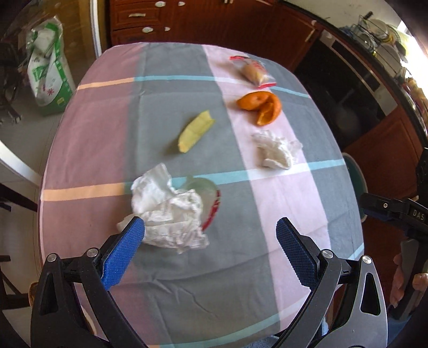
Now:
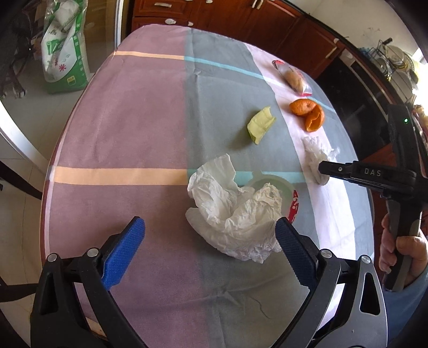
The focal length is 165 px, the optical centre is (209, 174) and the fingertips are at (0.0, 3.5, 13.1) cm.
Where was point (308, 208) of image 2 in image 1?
[249, 205]
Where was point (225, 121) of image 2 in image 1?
[161, 134]
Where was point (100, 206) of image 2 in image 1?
[71, 215]
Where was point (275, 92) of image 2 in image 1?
[223, 92]
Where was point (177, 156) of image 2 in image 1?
[118, 173]
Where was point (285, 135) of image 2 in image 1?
[228, 135]
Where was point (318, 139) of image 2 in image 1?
[270, 132]
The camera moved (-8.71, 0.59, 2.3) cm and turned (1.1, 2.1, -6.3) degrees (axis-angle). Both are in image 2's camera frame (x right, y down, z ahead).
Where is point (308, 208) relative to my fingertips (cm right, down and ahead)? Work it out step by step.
Match in image 1: (249, 205)
Lens distortion: too large to triangulate
Depth ≈ 18.1 cm
Right of the camera ≈ 12.7 cm
Down from the camera ≈ 4.4 cm
From the fingertips = (right, down, depth) - fingertips = (12.7, 4.4, 18.1) - (0.0, 3.5, 13.1) = (12.7, 0.9, 5.0) cm
Between the fingers? no
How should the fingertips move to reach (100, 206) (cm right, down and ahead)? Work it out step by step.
Match in image 1: (71, 215)
Lens distortion: too large to triangulate
Depth ≈ 11.2 cm
Right of the camera ≈ -9.0 cm
Down from the camera ≈ 2.7 cm
From the fingertips = (right, down, depth) - fingertips = (-9.0, 2.7, 11.2) - (0.0, 3.5, 13.1) = (-9.0, -0.8, -1.9) cm
Between the fingers? no
